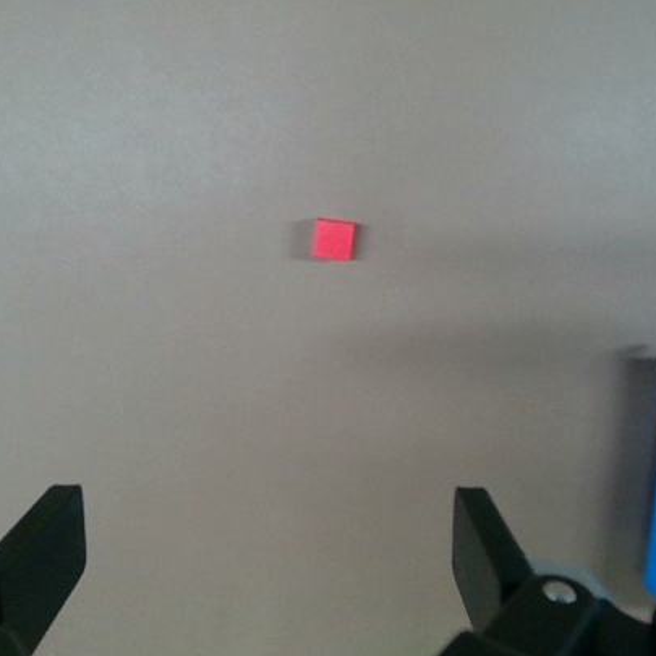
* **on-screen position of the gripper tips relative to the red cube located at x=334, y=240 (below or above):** below
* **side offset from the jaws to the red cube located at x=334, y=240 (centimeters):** 3 right
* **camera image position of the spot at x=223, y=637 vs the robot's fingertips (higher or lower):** lower
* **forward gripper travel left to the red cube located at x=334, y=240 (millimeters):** 417
